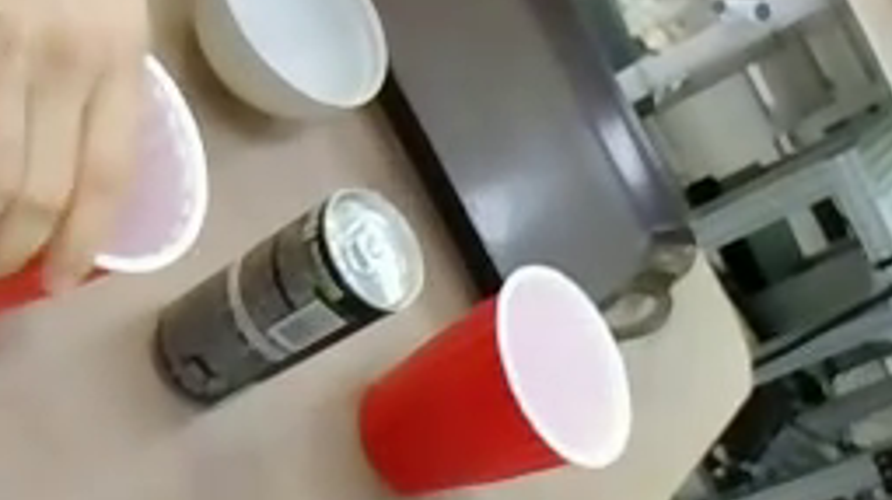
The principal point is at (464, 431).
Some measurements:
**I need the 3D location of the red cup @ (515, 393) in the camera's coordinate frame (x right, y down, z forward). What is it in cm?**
2.2, -1.7, 54.1

